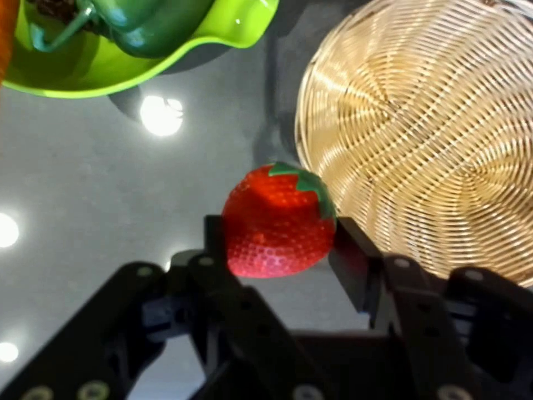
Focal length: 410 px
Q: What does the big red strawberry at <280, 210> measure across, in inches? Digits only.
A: 1.7
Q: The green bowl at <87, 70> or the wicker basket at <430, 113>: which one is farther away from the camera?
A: wicker basket
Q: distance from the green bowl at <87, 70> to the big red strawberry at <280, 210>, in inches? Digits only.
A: 6.3
